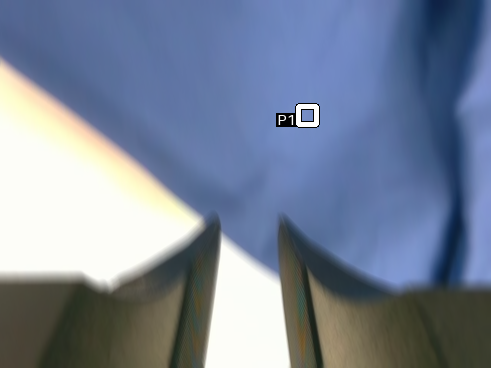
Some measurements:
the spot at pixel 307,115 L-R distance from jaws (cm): 3.5 to the right
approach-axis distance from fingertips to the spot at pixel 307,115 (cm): 6.8
